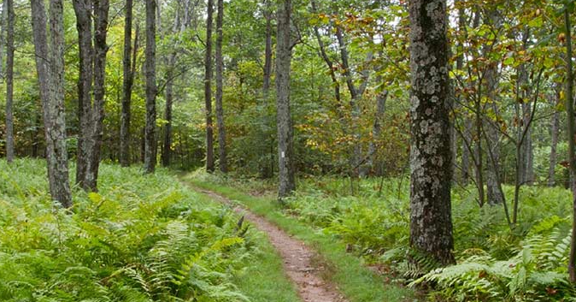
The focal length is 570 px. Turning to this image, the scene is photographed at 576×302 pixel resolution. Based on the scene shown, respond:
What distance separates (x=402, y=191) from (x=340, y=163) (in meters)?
4.40

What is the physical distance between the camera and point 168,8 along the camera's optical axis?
4659cm

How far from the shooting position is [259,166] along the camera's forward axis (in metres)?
27.6

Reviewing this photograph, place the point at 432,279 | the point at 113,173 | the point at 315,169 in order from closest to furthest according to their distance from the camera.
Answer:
1. the point at 432,279
2. the point at 113,173
3. the point at 315,169

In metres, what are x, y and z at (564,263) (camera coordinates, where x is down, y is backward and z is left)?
(1.26, -6.69, -3.03)

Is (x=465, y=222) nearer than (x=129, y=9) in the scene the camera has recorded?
Yes

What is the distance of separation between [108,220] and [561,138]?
5030 centimetres

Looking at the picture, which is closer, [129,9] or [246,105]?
[129,9]

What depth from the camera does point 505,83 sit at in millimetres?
11381

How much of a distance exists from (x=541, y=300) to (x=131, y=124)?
3270 centimetres

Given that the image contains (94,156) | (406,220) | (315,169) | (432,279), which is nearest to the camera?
(432,279)

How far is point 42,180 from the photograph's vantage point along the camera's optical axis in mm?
17693

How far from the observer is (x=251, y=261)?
973 cm

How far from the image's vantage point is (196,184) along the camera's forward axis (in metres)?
24.2

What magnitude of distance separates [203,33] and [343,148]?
777 inches

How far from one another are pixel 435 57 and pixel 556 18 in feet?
5.14

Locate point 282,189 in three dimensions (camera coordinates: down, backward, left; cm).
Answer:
(119, -1749, 21)

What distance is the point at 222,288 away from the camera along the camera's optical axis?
6.87 m

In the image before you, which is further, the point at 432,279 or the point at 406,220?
the point at 406,220

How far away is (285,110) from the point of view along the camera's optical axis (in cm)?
1674

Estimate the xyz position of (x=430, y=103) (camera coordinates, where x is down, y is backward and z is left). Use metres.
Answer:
(-0.65, -8.25, -1.94)

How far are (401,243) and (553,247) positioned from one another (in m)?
2.75

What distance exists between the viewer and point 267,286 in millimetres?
8340
